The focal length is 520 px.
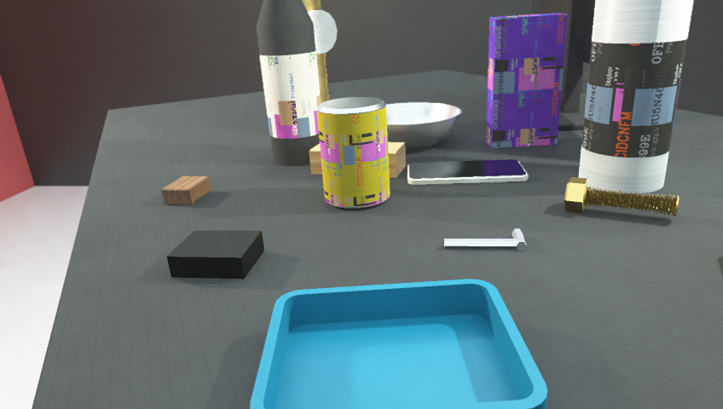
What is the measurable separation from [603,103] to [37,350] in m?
2.13

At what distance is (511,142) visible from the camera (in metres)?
0.75

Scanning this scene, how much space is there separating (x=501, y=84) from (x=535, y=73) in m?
0.05

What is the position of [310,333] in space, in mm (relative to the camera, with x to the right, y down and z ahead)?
(-34, 87, 349)

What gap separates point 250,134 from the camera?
3.050 feet

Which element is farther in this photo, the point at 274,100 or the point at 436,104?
the point at 436,104

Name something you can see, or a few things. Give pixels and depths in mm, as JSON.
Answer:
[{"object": "bowl", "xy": [423, 131], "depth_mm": 714}, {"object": "hex key", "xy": [488, 243], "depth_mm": 452}, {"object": "box", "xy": [216, 254], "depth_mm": 430}]

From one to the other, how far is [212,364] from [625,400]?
242 millimetres

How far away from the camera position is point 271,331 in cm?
31.3

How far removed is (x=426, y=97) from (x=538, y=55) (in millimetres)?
472

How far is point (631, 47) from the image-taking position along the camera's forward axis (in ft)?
1.66

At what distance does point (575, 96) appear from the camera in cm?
87.7

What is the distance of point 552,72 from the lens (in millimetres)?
709

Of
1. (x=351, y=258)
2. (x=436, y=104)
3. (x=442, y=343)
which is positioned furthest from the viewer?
(x=436, y=104)

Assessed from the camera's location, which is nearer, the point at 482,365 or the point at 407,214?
the point at 482,365

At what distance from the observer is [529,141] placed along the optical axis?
2.444 ft

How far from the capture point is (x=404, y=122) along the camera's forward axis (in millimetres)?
849

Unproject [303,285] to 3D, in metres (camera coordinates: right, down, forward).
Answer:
(-0.046, 0.065, 0.415)
